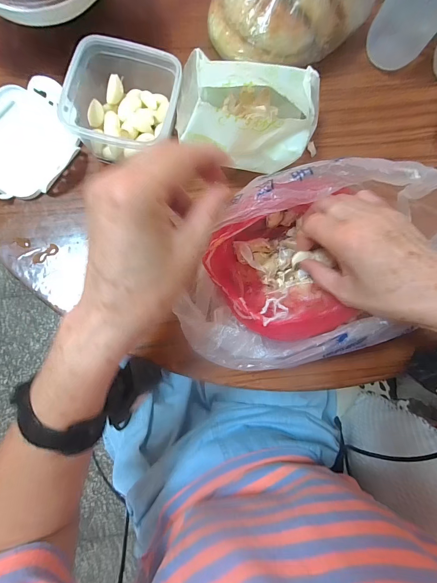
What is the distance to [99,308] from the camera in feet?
0.569

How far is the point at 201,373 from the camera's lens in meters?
0.313

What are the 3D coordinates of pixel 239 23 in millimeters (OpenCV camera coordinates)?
(22, -286, 310)

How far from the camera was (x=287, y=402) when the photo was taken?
1.709ft

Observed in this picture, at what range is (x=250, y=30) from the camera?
0.308 metres

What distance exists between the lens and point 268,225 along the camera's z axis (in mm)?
324

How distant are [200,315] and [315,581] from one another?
0.223m

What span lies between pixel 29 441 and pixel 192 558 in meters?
0.173

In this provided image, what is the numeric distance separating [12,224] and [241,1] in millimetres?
340

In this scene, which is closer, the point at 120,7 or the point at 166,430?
the point at 120,7

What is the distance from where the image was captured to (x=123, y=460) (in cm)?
49.0

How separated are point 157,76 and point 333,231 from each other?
272 mm

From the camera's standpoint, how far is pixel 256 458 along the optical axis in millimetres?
386

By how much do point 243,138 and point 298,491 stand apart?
365 mm

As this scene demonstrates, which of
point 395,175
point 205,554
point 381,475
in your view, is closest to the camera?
point 395,175

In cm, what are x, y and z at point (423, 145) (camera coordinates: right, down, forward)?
(25.4, -18.1, 36.1)

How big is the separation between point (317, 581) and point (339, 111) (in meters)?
0.471

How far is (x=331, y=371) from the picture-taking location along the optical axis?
32.1 centimetres

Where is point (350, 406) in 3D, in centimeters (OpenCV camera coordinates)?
(27.8, 24.3, 61.2)

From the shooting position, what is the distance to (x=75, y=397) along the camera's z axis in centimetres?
18.8

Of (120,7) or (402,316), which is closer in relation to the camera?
(402,316)

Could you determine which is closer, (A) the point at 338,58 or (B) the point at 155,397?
(A) the point at 338,58

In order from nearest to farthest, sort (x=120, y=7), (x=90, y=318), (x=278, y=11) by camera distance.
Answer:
(x=90, y=318) → (x=278, y=11) → (x=120, y=7)
